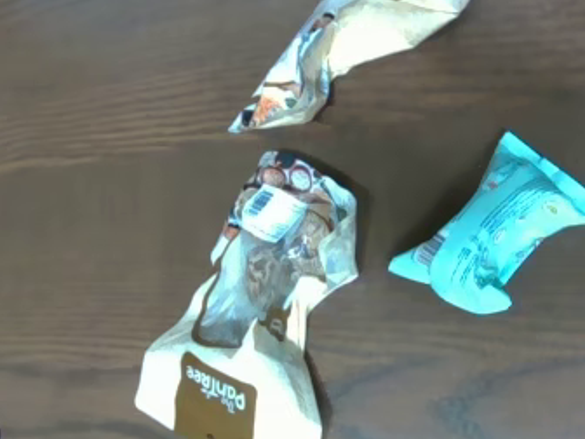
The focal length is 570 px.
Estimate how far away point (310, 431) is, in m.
0.364
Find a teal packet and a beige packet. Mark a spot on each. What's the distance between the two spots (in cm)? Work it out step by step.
Teal packet: pixel (530, 201), depth: about 34.8 cm
Beige packet: pixel (225, 385), depth: about 37.8 cm
Gap in the image plane: about 22.6 cm
Depth gap = 37.8 - 34.8 = 3.0 cm
Straight-line distance = sqrt(gap in the image plane^2 + depth gap^2) = sqrt(22.6^2 + 3.0^2) = 22.8 cm
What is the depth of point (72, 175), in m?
0.531
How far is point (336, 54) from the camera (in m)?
0.447
